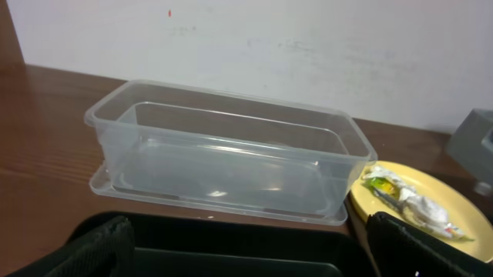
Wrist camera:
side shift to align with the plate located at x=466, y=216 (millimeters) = right by 305
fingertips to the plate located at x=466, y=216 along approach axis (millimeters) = 193
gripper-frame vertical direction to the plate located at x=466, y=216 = down
